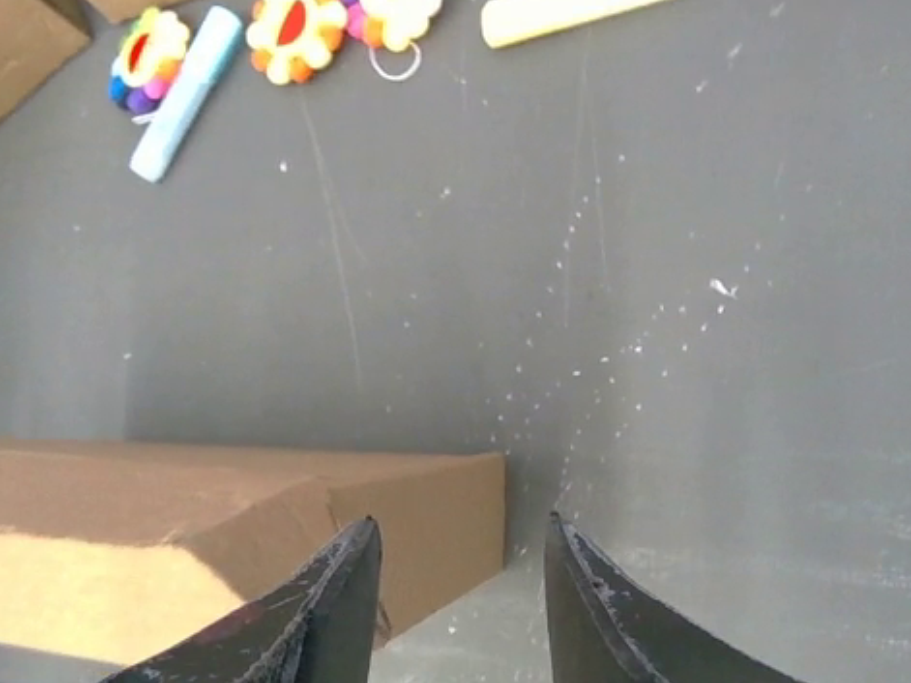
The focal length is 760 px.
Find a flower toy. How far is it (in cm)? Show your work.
Pixel: (142, 74)
Edge pixels: (128, 109), (169, 13)
Size in pixels = sqrt((169 - 128)^2 + (109 - 13)^2) = 104 px
Real size ≈ 6.8 cm
Distance from the camera = focal length * real size / size in pixels = 760 * 6.8 / 104 = 49.7 cm
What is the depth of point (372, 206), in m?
0.442
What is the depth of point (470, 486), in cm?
34.6
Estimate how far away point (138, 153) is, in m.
0.489
